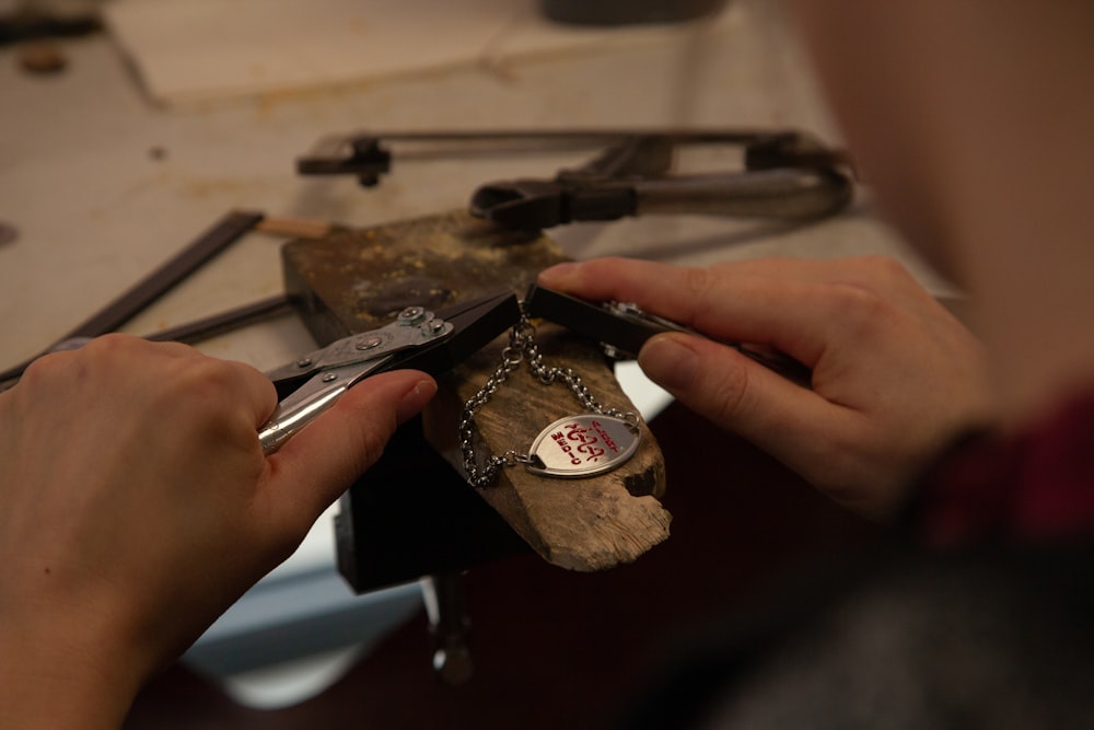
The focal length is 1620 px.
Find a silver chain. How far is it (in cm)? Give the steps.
Location: (499, 375)
Edge pixels: (464, 470), (554, 367)
Span in pixels = sqrt((554 - 464)^2 + (470 - 367)^2) = 137 px
True span ≈ 4.3 cm
Depth = focal length * true span / span in pixels = 1620 * 4.3 / 137 = 50.8 cm
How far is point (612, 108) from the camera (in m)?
0.79
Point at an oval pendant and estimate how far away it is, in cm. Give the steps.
Location: (582, 447)
Edge pixels: (531, 456), (640, 435)
Span in pixels = sqrt((640 - 531)^2 + (456 - 435)^2) = 111 px
True span ≈ 3.3 cm
Depth = focal length * true span / span in pixels = 1620 * 3.3 / 111 = 48.2 cm
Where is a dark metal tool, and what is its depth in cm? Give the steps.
Location: (616, 173)
Edge pixels: (297, 164), (852, 182)
Span in pixels = sqrt((852 - 297)^2 + (182 - 164)^2) = 555 px
True span ≈ 23.1 cm
Depth = focal length * true span / span in pixels = 1620 * 23.1 / 555 = 67.4 cm
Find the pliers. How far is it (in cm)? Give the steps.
Location: (383, 356)
Edge pixels: (258, 432), (516, 299)
Span in pixels = sqrt((516 - 258)^2 + (432 - 299)^2) = 290 px
True span ≈ 9.0 cm
Depth = focal length * true span / span in pixels = 1620 * 9.0 / 290 = 50.3 cm
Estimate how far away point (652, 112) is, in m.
0.79
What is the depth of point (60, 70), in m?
0.84
